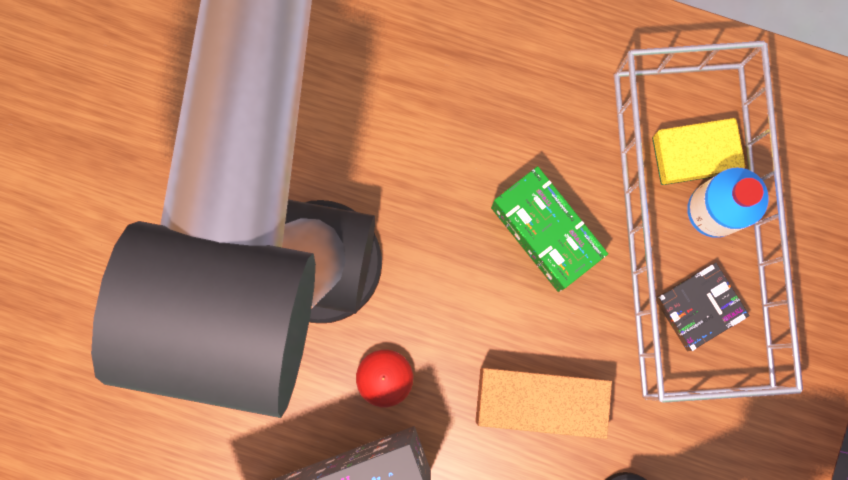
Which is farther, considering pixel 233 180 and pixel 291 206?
pixel 291 206

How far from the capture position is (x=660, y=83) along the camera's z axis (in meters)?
1.364

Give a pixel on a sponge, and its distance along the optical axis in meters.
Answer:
(697, 151), 1.316 meters

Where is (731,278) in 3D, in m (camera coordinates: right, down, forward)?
(0.364, 0.046, 1.338)

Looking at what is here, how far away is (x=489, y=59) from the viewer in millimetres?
1368

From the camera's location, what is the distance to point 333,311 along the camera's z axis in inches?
51.24

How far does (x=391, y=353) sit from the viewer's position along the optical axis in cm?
128.6

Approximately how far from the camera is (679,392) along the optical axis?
1.317 m

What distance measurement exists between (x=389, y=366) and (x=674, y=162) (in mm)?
406

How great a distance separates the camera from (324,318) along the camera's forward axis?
130.1 cm

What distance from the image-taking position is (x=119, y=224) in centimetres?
134.9

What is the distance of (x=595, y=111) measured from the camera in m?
1.361

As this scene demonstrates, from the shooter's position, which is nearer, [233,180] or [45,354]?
[233,180]

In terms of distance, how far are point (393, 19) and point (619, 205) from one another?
354 millimetres

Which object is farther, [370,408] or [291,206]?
[370,408]

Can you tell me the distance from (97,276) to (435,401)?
42.7cm

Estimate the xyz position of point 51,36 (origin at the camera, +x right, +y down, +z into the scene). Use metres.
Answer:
(-0.453, -0.248, 1.374)

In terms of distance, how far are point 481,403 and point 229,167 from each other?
57.3 centimetres
